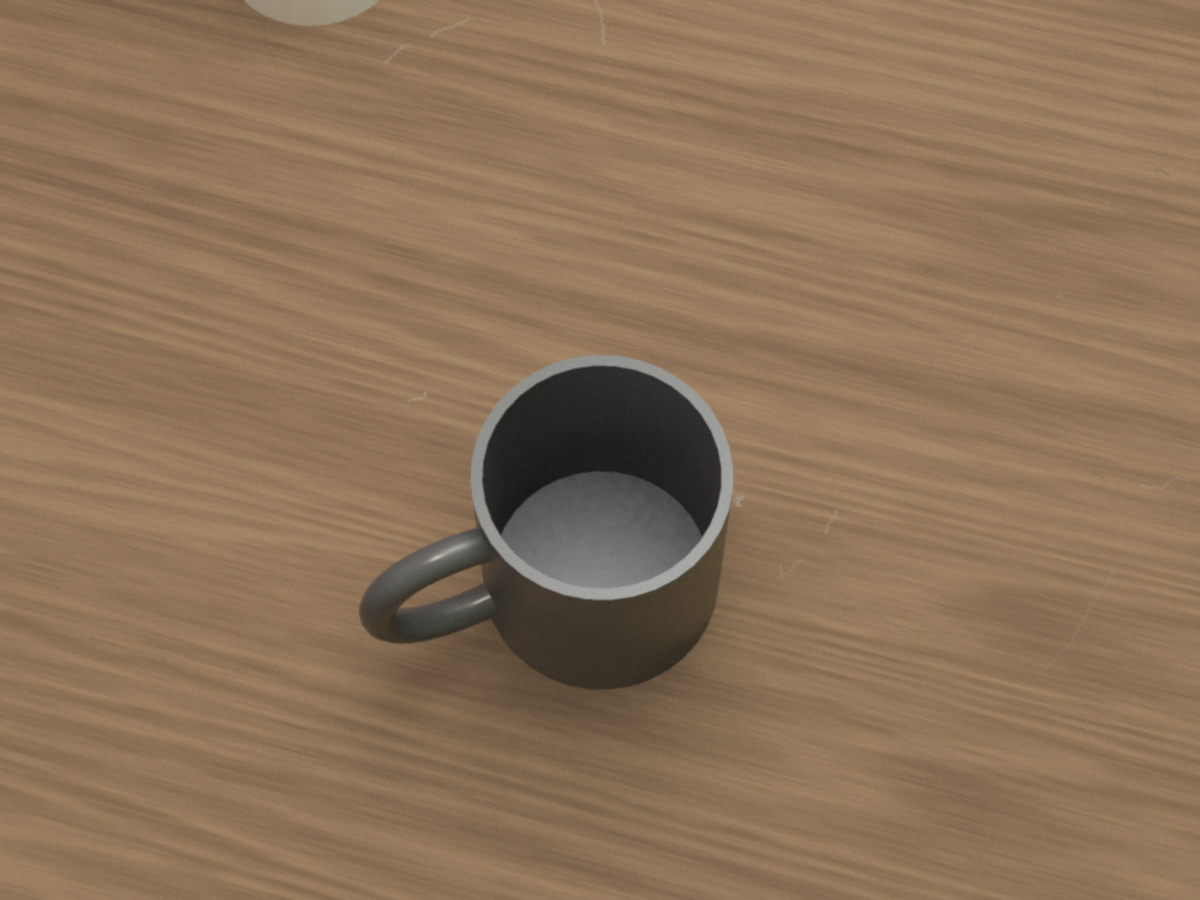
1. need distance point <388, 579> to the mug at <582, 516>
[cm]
Around 9.0cm, point to point.
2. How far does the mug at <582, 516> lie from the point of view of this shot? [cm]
Close to 72.1cm.
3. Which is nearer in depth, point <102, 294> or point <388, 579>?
Point <388, 579> is closer to the camera.
